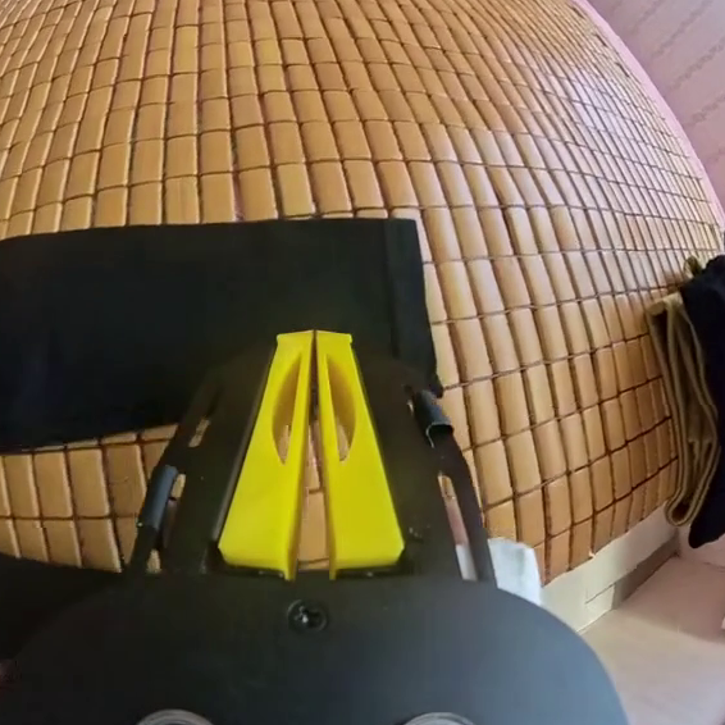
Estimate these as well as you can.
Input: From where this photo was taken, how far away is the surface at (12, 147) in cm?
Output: I'd estimate 17.6 cm.
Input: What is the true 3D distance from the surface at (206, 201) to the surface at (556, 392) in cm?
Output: approx 28.6 cm
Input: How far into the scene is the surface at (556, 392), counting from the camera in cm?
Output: Its depth is about 25.5 cm.
